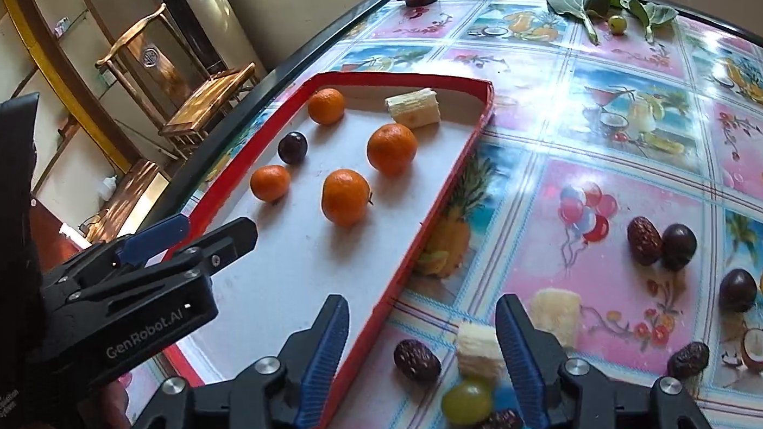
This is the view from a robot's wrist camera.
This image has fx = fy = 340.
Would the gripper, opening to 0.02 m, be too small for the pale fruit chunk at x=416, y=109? yes
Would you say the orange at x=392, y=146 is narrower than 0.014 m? no
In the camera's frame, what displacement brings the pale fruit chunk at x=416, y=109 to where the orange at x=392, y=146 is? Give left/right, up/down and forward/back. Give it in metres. 0.016 m to the left, 0.035 m down, 0.026 m back
